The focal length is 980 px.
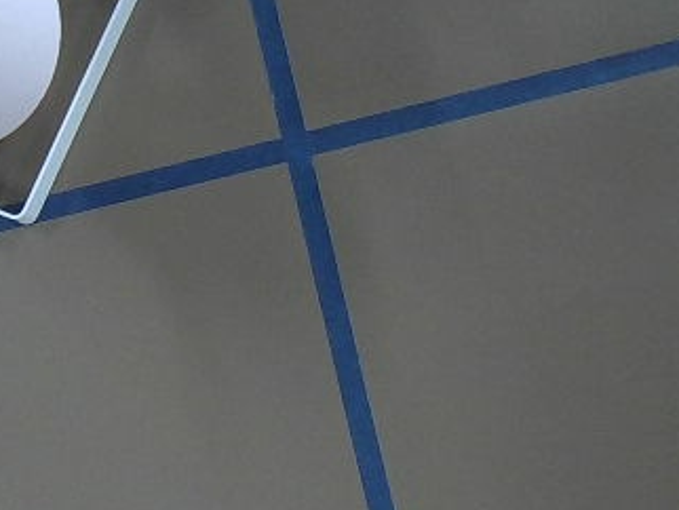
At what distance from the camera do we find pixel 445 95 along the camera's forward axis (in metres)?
0.40

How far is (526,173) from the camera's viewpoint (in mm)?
392

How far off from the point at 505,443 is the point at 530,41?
15.8 centimetres

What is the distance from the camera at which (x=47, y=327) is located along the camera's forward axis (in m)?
0.39

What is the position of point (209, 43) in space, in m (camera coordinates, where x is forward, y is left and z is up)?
(0.401, 0.052, 0.085)

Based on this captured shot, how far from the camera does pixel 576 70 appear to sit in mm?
397

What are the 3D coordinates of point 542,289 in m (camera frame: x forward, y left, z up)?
(0.387, -0.079, -0.014)

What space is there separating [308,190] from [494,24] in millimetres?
98

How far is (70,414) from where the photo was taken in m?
0.38

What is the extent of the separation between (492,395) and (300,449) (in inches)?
3.07

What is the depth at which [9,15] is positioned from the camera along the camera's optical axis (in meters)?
0.29

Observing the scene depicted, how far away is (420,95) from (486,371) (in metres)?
0.11

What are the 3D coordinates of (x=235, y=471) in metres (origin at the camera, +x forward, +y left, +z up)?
(0.380, 0.041, -0.085)

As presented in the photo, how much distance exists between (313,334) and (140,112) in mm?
114

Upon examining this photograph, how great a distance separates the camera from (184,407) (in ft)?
1.26

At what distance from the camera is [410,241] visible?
15.36 inches

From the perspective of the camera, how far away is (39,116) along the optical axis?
39.6 cm

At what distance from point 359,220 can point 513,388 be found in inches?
3.52
